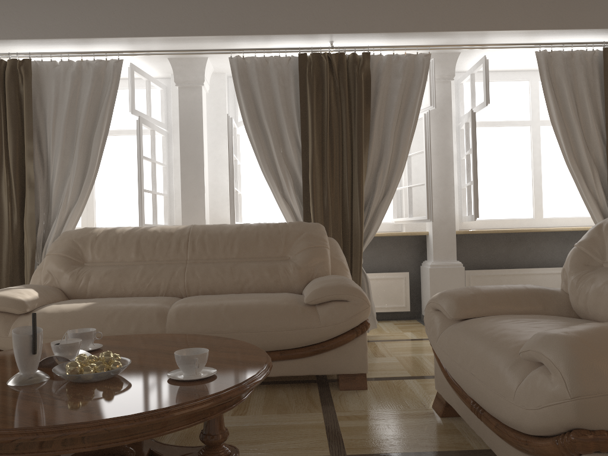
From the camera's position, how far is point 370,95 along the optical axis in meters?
4.05

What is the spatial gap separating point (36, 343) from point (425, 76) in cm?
345

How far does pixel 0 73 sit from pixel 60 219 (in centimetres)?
118

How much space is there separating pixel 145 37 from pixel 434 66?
89.9 inches

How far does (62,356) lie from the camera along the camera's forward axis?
175 centimetres

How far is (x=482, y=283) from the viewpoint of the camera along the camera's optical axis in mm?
4741

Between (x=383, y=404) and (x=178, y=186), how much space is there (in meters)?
3.00

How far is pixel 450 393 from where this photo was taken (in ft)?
7.14

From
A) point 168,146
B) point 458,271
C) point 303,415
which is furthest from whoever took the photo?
point 168,146

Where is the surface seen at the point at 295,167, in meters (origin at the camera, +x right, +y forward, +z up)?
(-0.06, 4.09, 0.47)

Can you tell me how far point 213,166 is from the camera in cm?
480

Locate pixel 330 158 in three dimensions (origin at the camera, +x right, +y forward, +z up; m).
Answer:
(0.20, 4.05, 0.54)

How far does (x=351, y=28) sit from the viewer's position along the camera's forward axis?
3.93 metres

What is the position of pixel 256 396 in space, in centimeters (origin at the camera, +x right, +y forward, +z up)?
(-24, 267, -85)

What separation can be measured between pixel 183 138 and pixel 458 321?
3013 mm

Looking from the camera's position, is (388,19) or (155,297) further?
(388,19)

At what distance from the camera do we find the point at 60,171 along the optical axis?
4.04 meters

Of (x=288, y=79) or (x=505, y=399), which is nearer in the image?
(x=505, y=399)

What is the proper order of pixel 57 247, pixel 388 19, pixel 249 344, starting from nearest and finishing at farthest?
1. pixel 249 344
2. pixel 57 247
3. pixel 388 19

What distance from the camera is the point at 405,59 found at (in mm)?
4110

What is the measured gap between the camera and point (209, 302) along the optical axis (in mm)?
2780

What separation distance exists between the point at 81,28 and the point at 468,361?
3.59 metres

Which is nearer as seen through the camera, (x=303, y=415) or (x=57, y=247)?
(x=303, y=415)
